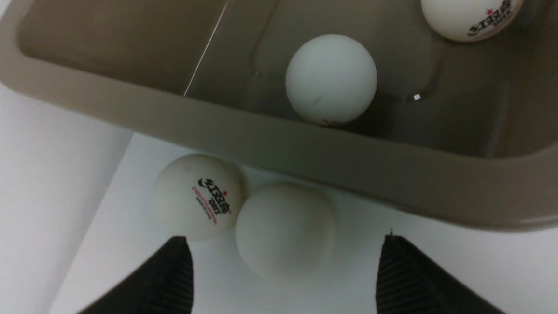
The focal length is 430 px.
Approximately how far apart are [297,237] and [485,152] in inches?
3.30

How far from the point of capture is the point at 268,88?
23.0 cm

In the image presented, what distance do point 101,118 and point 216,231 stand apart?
0.07m

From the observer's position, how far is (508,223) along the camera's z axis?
0.282 feet

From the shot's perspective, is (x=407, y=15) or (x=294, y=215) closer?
(x=294, y=215)

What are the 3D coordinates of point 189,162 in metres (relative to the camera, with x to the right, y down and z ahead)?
(-0.039, 0.002, 0.189)

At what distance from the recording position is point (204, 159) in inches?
7.52

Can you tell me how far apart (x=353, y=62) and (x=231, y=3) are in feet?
0.38

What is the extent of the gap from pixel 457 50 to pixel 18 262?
234 mm

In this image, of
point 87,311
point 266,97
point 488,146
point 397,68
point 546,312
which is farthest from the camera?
point 266,97

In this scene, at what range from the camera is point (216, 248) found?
0.21 meters

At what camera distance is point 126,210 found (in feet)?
0.79

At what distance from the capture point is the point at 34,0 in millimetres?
173

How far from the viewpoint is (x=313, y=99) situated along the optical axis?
0.18 m

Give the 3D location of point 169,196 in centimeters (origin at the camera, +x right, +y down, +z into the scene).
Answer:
(-4.6, 1.7, 18.5)

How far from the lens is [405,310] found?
9.8 centimetres

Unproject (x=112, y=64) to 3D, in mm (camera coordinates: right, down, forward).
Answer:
(-77, -43, 202)

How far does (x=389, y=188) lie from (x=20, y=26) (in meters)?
0.16

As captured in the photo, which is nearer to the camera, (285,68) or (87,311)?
(87,311)

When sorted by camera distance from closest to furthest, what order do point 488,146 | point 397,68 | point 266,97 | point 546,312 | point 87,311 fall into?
point 87,311 → point 546,312 → point 488,146 → point 397,68 → point 266,97

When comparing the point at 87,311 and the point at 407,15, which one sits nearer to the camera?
the point at 87,311

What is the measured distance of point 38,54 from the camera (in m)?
0.17

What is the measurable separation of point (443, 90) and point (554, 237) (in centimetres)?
7.3
